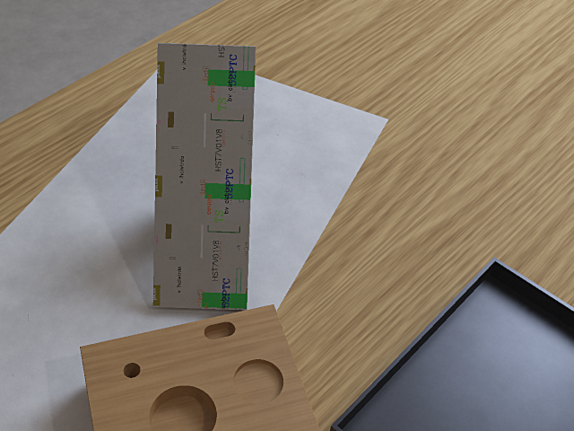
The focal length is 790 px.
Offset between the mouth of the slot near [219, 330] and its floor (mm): 9
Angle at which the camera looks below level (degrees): 48
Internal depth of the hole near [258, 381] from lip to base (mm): 6
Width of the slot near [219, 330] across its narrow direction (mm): 14
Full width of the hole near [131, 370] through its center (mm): 14
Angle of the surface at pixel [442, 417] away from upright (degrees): 90
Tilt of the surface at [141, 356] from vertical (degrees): 90
